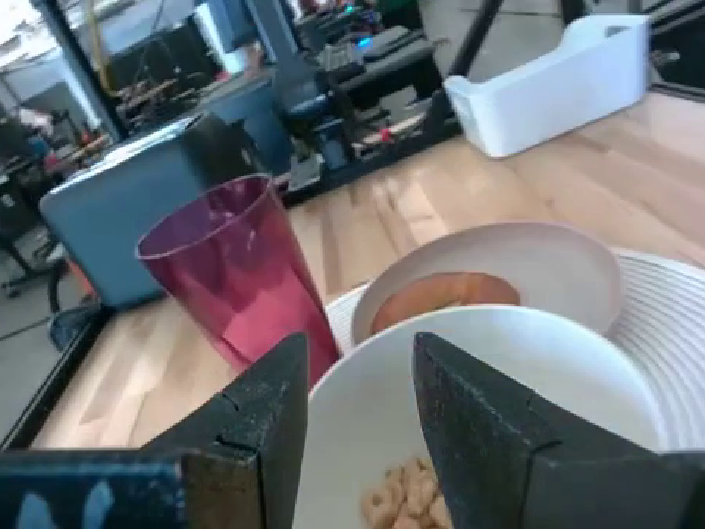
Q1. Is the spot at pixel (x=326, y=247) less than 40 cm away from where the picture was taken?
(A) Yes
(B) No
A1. B

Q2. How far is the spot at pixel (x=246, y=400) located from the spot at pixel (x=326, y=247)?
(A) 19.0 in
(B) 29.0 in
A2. A

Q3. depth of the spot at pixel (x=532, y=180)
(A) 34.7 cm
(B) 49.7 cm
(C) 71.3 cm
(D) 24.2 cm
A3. B

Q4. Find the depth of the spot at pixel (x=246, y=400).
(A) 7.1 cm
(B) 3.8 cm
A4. A

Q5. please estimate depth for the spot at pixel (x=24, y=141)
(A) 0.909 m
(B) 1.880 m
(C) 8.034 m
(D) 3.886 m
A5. D

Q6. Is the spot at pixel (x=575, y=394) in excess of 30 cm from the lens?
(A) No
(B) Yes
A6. A

